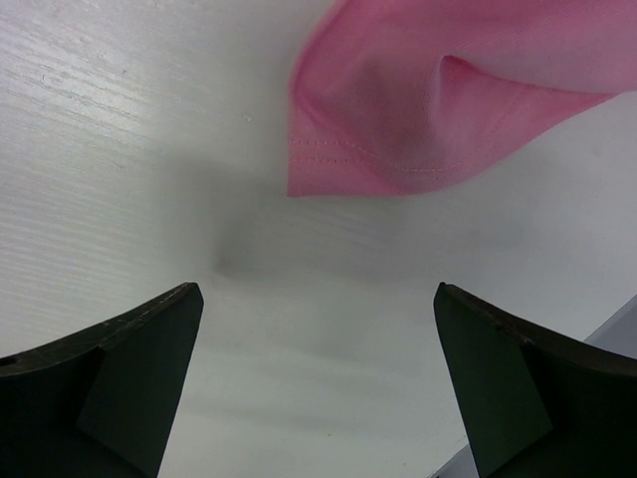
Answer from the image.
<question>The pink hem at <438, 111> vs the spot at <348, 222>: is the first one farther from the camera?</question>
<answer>no</answer>
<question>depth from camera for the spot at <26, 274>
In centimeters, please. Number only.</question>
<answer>15.5</answer>
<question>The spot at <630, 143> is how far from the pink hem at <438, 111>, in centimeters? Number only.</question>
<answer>10.6</answer>
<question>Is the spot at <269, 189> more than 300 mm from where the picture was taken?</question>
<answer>no</answer>
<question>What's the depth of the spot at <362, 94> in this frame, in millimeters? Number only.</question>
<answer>115</answer>
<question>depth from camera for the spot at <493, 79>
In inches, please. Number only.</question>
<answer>4.4</answer>
